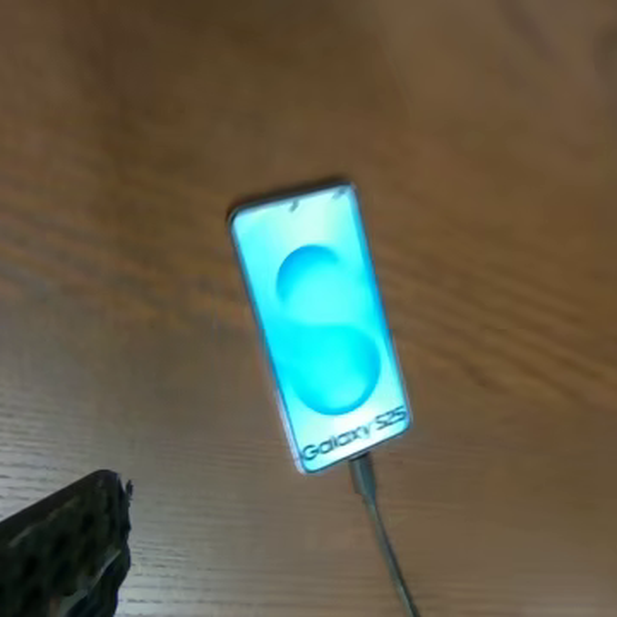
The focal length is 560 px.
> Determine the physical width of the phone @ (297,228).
around 6.8cm
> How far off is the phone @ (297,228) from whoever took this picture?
around 28.7cm
